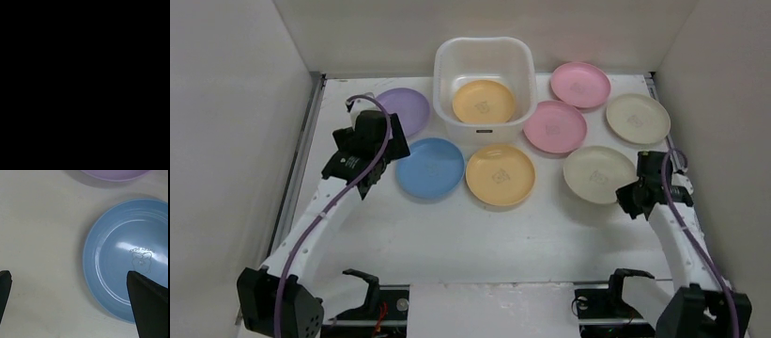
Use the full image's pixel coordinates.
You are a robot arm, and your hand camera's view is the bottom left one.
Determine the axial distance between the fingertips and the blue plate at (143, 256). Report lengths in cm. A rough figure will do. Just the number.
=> 12
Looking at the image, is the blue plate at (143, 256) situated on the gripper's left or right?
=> right
